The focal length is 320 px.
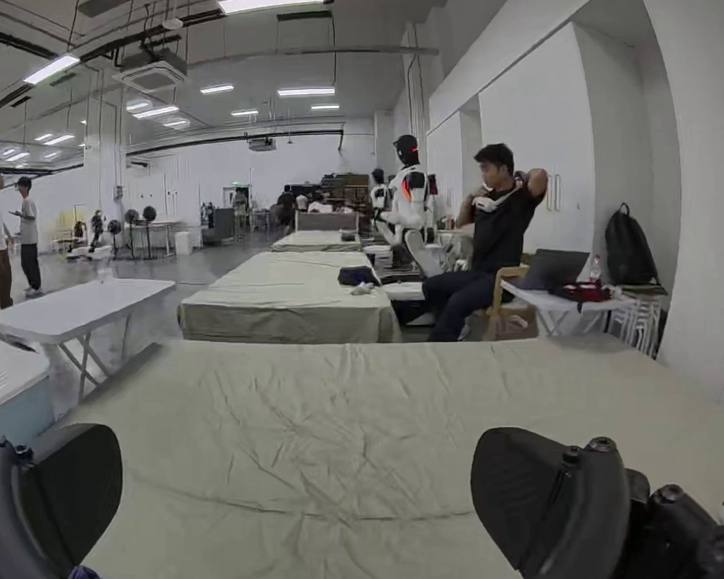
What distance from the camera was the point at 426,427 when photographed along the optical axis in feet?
2.343

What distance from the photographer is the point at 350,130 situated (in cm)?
738.9

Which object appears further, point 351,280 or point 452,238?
point 452,238

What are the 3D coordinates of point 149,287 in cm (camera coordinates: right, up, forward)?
(-75.0, -0.2, 95.1)

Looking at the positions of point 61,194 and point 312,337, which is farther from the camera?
point 61,194

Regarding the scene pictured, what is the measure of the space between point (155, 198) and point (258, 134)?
3056mm

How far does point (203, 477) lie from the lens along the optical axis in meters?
0.490

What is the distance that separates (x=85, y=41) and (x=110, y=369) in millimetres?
5663

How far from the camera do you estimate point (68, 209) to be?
5472 mm

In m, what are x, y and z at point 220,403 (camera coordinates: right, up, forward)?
(-0.355, -0.303, 0.735)

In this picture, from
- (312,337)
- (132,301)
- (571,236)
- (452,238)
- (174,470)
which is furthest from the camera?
(452,238)

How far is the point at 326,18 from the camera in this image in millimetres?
4985

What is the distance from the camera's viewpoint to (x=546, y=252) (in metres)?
1.206

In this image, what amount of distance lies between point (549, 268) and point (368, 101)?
25.751 ft

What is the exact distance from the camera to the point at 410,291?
2.426 metres

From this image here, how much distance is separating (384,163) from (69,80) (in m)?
8.807

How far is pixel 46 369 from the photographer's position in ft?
1.507

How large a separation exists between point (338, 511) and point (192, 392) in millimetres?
527

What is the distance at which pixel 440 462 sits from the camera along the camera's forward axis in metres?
0.603

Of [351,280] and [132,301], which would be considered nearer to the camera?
[132,301]

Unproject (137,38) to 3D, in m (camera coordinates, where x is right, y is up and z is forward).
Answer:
(-2.842, 3.436, 2.576)

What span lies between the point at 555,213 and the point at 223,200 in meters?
7.277

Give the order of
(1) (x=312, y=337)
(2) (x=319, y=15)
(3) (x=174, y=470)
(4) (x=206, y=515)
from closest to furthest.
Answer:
(4) (x=206, y=515)
(3) (x=174, y=470)
(1) (x=312, y=337)
(2) (x=319, y=15)
